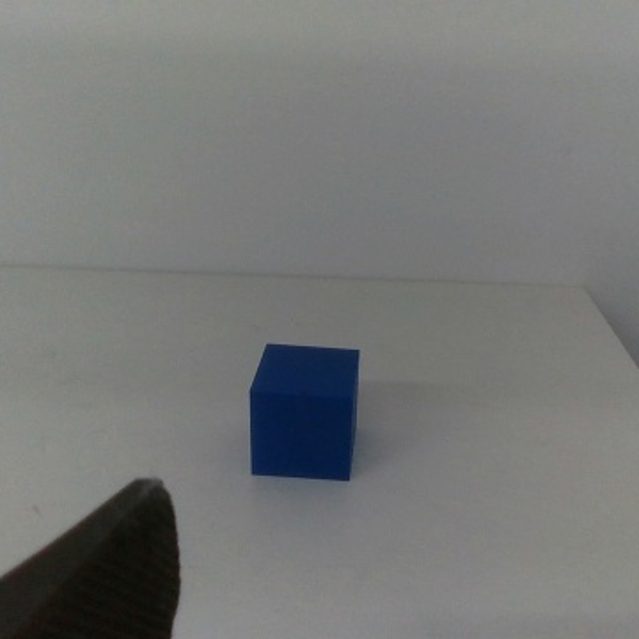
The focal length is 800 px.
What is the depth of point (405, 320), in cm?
59.6
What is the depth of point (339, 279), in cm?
65.6
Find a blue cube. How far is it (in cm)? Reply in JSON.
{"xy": [304, 387], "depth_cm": 39.8}
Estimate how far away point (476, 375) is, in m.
0.531
